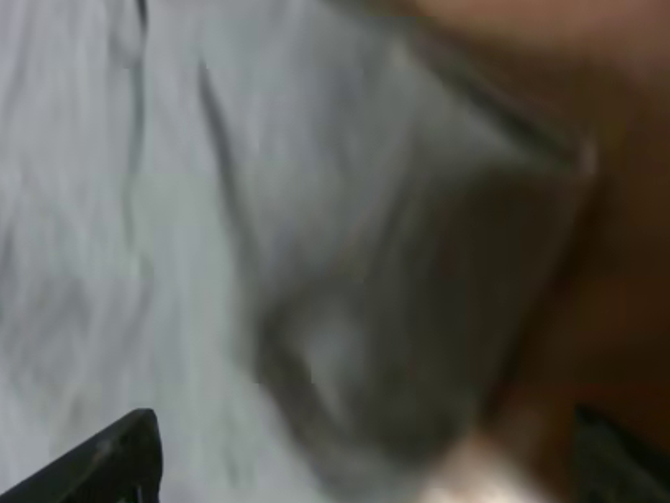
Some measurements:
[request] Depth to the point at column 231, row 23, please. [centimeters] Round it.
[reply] 15
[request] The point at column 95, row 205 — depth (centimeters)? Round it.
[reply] 18
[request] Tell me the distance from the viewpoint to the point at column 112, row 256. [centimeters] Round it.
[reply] 17
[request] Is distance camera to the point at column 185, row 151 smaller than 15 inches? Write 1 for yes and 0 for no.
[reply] 1
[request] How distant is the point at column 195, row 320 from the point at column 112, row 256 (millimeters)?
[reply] 42
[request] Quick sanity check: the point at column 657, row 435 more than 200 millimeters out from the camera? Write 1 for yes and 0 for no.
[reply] 0
